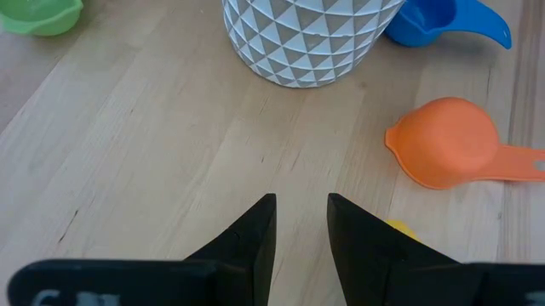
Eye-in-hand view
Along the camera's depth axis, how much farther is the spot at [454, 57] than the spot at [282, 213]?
0.070 m
